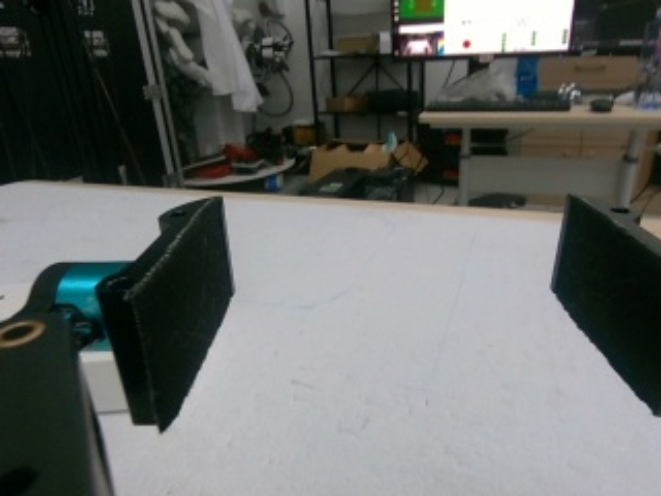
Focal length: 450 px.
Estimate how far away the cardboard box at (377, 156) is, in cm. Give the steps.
Real size ≈ 63.9 cm
Edges: (313, 162), (420, 153)
Size in the image = sqrt((420 - 313)^2 + (162 - 153)^2) = 107 px
Depth = focal length * real size / size in the image = 450 * 63.9 / 107 = 268.7 cm
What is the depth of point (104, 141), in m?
1.819
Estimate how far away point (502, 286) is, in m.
0.298
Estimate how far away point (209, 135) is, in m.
3.168
